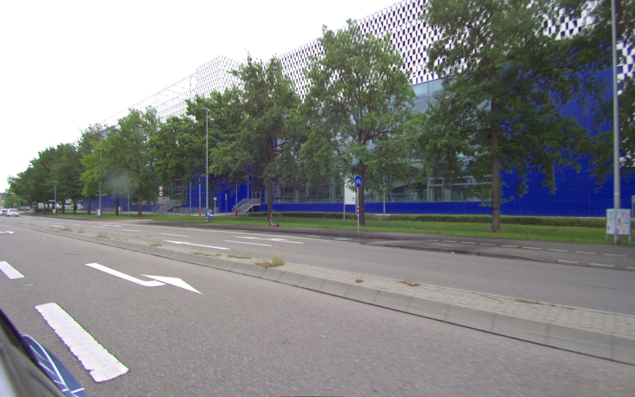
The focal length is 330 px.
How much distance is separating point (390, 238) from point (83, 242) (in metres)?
13.3

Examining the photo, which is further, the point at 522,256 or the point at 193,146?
the point at 193,146

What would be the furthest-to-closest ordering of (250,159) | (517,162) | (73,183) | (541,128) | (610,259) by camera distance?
(73,183), (250,159), (517,162), (541,128), (610,259)

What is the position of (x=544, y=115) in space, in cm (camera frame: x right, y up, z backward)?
(1086, 370, -1544)

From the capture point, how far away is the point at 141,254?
10.00 metres

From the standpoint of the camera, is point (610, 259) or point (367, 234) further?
point (367, 234)

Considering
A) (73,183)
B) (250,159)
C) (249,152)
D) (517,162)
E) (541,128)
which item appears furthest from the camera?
(73,183)

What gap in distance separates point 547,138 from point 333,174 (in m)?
15.0

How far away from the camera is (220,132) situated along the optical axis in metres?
35.0

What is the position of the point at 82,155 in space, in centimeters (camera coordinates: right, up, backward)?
(-4439, 782, -6361)

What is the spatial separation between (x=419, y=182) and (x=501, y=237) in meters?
9.37

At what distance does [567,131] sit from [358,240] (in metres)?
11.4

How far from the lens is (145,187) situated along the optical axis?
48.2 metres

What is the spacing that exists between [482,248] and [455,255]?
5.53 ft

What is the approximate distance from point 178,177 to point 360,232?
87.7 feet

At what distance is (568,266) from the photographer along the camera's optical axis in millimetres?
8581

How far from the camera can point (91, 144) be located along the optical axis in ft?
185

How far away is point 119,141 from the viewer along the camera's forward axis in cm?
4521

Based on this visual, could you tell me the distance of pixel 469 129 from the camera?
57.9 feet

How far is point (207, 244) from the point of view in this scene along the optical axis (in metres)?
13.0

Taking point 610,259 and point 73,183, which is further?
point 73,183

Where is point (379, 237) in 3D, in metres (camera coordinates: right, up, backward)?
(3.20, -1.86, -15.74)

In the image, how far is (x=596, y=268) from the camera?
8.25m
